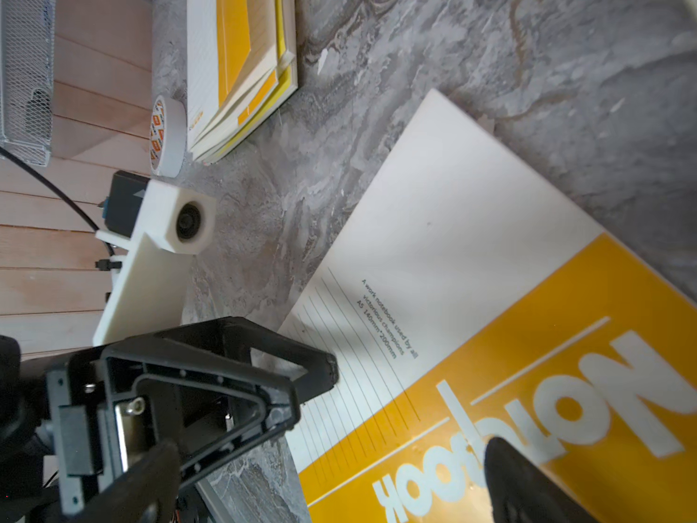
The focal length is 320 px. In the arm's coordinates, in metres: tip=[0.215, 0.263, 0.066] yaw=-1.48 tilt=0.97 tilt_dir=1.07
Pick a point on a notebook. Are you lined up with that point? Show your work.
Notebook: at (494, 322)
Spot straight below the gripper: (441, 412)
Offset right in the picture ≈ 0.020 m
Offset up in the picture ≈ 0.036 m
Picture right, in the arm's axes = (cos(yaw), sin(yaw)) = (cos(-1.48), sin(-1.48)) = (0.091, -0.996)
Picture up, in the arm's axes = (-sin(yaw), cos(yaw)) = (0.996, 0.091)
Move = offset right × picture right + offset up × picture up = 0.020 × (0.091, -0.996) + 0.036 × (0.996, 0.091) = (0.038, -0.017) m
Goal = tip + move = (0.215, 0.263) + (0.038, -0.017) = (0.253, 0.246) m
Distance to move = √(0.038² + (-0.017)²) = 0.042 m
Lined up (within 0.02 m)? 0.042 ≥ 0.02, so no
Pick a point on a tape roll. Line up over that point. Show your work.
Tape roll: at (168, 112)
Spot straight below the gripper: (441, 412)
Offset right in the picture ≈ -0.356 m
Offset up in the picture ≈ 0.244 m
Picture right, in the arm's axes = (cos(yaw), sin(yaw)) = (cos(-1.48), sin(-1.48)) = (0.091, -0.996)
Picture up, in the arm's axes = (-sin(yaw), cos(yaw)) = (0.996, 0.091)
Move = offset right × picture right + offset up × picture up = -0.356 × (0.091, -0.996) + 0.244 × (0.996, 0.091) = (0.211, 0.377) m
Goal = tip + move = (0.215, 0.263) + (0.211, 0.377) = (0.426, 0.640) m
Distance to move = √(0.211² + 0.377²) = 0.432 m
Lined up to begin with (within 0.02 m)? 0.432 ≥ 0.02, so no
